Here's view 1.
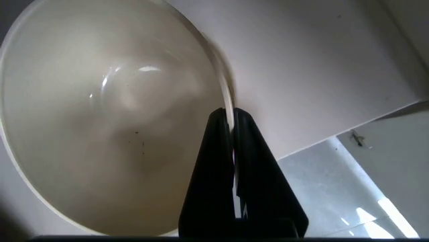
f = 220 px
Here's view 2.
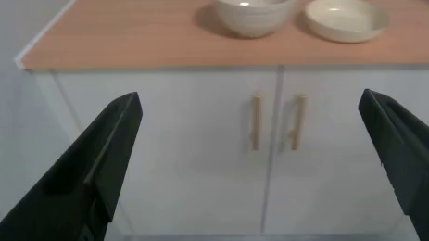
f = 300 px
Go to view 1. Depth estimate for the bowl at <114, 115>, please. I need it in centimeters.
20.1 cm

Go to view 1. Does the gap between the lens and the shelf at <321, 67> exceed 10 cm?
Yes

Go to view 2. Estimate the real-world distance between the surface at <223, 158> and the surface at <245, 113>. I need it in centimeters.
14.6 cm

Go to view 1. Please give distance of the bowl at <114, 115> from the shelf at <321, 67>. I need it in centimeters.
19.3 cm

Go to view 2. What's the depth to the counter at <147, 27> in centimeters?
53.7 cm

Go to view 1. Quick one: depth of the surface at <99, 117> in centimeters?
19.8 cm

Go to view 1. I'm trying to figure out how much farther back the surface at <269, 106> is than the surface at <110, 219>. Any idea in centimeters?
4.1 cm

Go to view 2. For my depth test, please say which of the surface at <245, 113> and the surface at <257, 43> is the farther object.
The surface at <245, 113>

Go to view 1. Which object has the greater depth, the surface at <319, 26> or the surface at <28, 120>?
The surface at <319, 26>

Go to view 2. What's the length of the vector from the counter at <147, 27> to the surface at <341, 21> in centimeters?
34.8 cm

